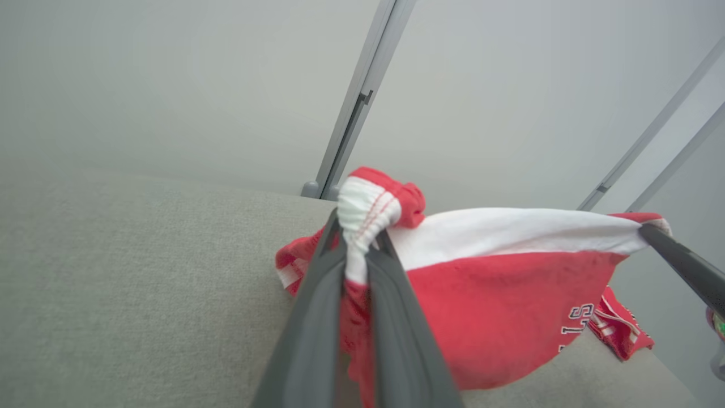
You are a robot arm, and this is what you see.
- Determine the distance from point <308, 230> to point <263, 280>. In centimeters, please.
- 10 centimeters
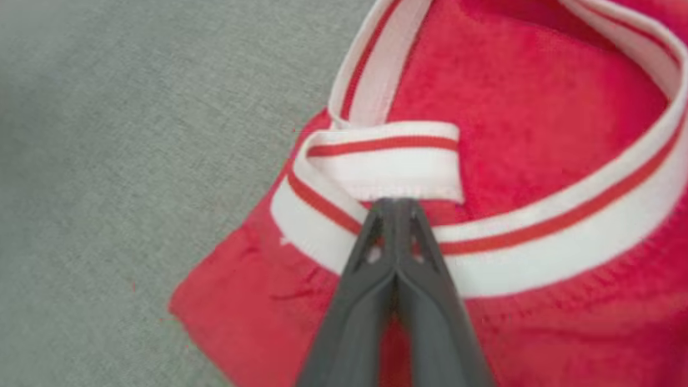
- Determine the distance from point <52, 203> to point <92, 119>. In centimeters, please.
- 4 centimeters
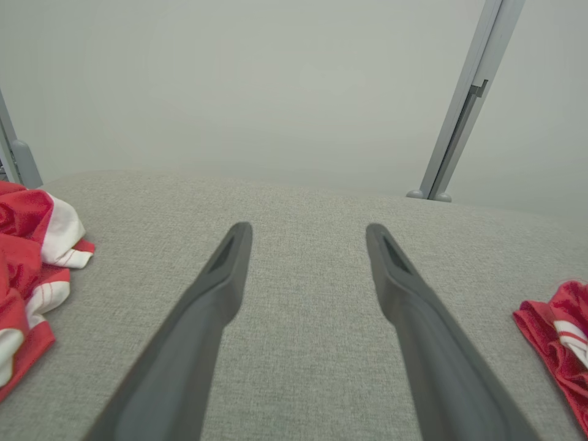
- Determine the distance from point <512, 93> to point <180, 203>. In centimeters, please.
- 65 centimeters
